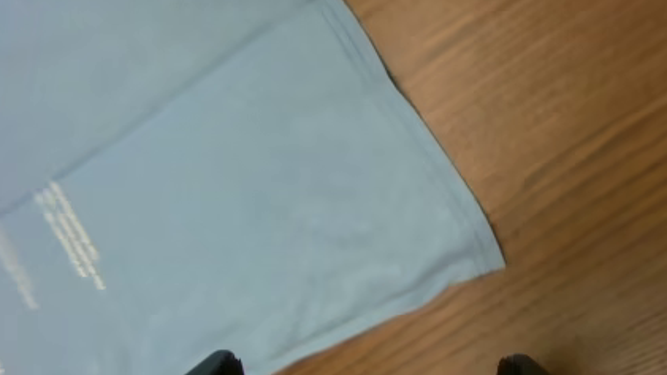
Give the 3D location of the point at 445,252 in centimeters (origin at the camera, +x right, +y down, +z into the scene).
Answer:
(6.7, 3.9, 30.3)

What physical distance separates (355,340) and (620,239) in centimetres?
17.1

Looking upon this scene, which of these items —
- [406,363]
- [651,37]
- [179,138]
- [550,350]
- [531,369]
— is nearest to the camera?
[531,369]

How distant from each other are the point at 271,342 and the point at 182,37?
0.700 feet

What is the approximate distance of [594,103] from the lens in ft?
0.918

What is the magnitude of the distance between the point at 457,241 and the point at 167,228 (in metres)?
0.199

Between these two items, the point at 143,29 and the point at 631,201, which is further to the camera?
the point at 143,29

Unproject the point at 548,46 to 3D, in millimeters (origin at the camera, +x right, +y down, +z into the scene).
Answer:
(123, -80, 285)

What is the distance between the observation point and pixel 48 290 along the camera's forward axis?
398mm

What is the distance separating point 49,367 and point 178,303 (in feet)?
0.416

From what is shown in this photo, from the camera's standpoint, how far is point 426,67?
12.04 inches

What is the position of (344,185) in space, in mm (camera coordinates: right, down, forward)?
(8, -1, 325)

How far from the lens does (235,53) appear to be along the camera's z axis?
34.2 cm

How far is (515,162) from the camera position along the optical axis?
0.295 metres

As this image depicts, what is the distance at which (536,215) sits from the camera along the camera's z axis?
0.293 metres

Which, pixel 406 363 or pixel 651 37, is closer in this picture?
pixel 651 37

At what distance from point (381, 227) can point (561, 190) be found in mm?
109

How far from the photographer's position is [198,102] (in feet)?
1.152

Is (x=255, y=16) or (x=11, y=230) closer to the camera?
(x=255, y=16)

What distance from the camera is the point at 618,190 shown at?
0.279 meters

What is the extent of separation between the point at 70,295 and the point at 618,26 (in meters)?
0.408

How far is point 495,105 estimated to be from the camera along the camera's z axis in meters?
0.296

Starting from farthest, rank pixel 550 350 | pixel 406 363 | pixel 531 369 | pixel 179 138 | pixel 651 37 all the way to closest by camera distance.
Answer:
pixel 179 138, pixel 406 363, pixel 550 350, pixel 651 37, pixel 531 369
